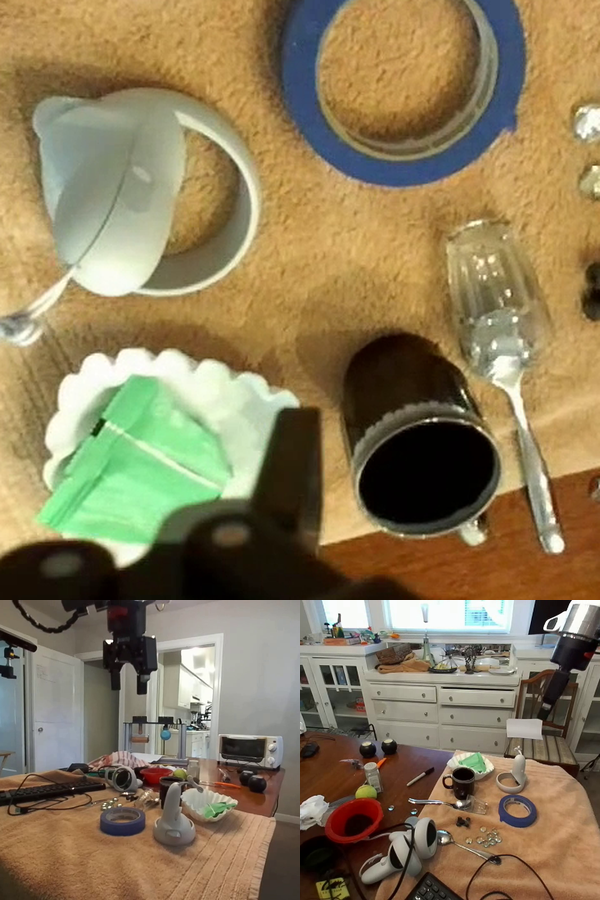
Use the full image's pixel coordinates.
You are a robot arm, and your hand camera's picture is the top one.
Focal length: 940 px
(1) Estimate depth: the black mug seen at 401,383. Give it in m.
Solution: ~0.454m
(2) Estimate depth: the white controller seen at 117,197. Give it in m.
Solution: ~0.349m
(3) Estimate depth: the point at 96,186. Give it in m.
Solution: ~0.353m
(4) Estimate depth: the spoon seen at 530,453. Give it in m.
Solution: ~0.545m
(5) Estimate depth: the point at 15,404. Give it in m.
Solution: ~0.501m
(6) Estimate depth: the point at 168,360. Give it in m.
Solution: ~0.447m
